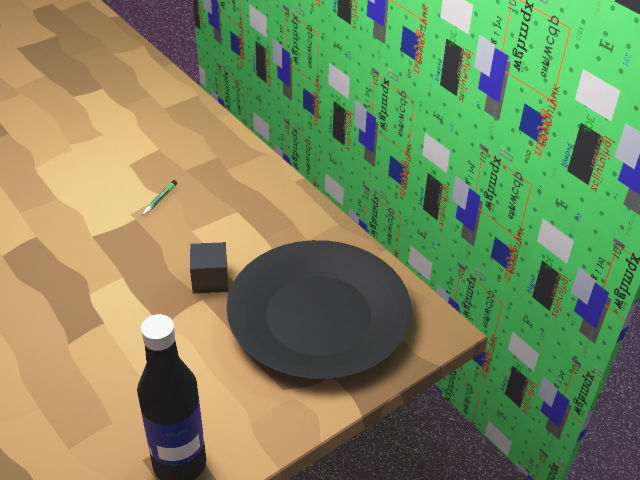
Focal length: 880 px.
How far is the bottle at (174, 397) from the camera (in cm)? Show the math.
Actual span ≈ 5.8 cm
Endpoints: (139, 402), (198, 394)
Span in the image = √((198 − 139)² + (402 − 394)²) = 60 px
Distance from the camera = focal length × actual span / span in the image = 880 × 5.8 / 60 = 85.1 cm
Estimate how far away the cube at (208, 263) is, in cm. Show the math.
Actual span ≈ 6.5 cm
Endpoints: (207, 243), (210, 292)
Span in the image = √((210 − 207)² + (292 − 243)²) = 49 px
Distance from the camera = focal length × actual span / span in the image = 880 × 6.5 / 49 = 116.7 cm
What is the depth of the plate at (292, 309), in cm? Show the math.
Actual span ≈ 23.5 cm
Endpoints: (226, 309), (410, 309)
Span in the image = 410 − 226 = 184 px
Distance from the camera = focal length × actual span / span in the image = 880 × 23.5 / 184 = 112.4 cm
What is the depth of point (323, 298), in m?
1.16
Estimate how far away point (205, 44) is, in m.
2.21
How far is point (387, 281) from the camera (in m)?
1.16
